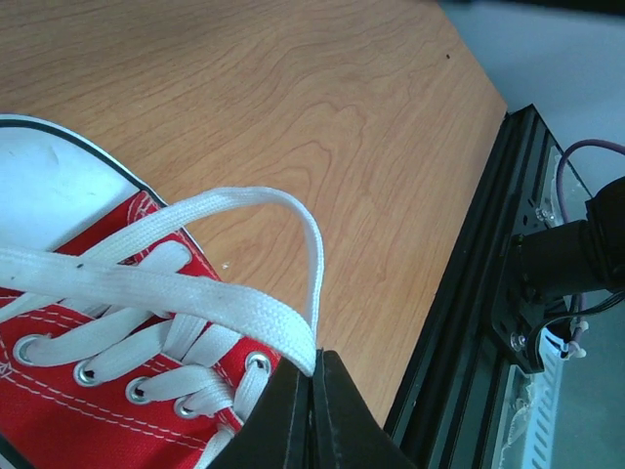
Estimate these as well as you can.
- lateral gap from the gripper to the shoe at (x=140, y=361): 5.2 cm to the left
- the shoe at (x=140, y=361) along-axis offset from the jaw tips: 1.7 cm
